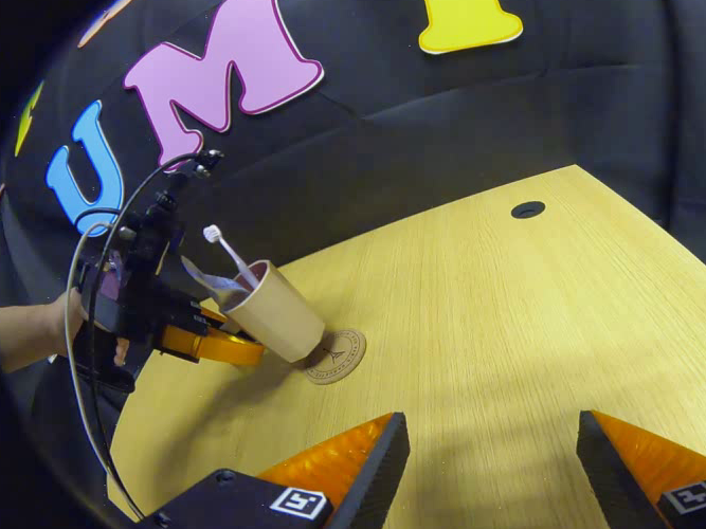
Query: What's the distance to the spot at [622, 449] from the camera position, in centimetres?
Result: Its depth is about 7.5 cm.
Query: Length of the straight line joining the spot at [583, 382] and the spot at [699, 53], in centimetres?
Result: Roughly 56.0 cm.
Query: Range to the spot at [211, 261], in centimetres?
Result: Around 76.5 cm.
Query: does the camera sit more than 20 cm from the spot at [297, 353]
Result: yes
